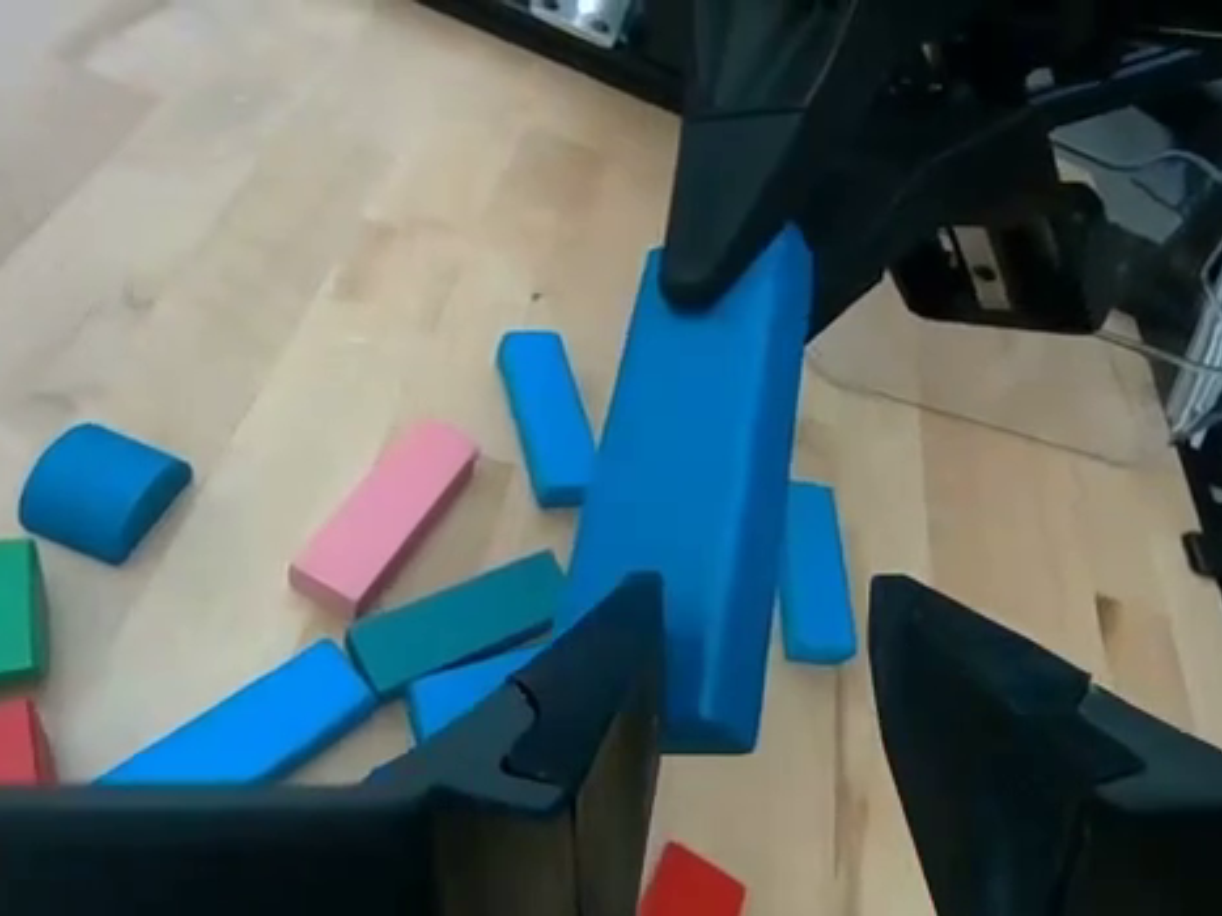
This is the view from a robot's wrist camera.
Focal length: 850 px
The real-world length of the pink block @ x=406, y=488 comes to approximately 0.077 meters.
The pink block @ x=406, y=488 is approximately 0.026 meters in width.
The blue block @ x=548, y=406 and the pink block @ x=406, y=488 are 0.066 meters apart.
